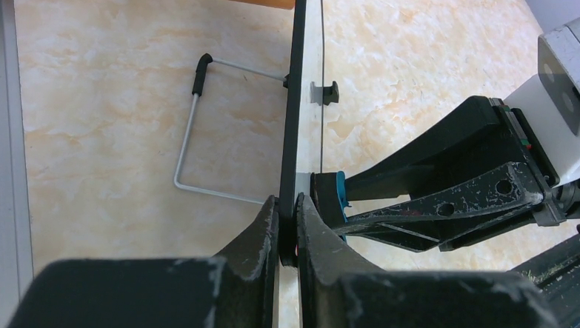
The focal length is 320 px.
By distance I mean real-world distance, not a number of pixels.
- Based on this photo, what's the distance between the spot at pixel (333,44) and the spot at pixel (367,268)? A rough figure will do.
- 434 mm
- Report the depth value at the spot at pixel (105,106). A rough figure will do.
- 293 mm
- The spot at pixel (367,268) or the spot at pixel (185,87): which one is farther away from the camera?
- The spot at pixel (185,87)
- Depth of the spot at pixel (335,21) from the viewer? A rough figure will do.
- 476 mm
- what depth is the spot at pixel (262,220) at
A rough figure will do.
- 111 mm
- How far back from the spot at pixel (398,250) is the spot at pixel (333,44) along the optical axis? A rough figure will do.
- 75 mm
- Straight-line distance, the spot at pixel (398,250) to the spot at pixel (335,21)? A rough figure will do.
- 337 mm
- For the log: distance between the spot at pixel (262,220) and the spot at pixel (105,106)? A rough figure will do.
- 254 mm
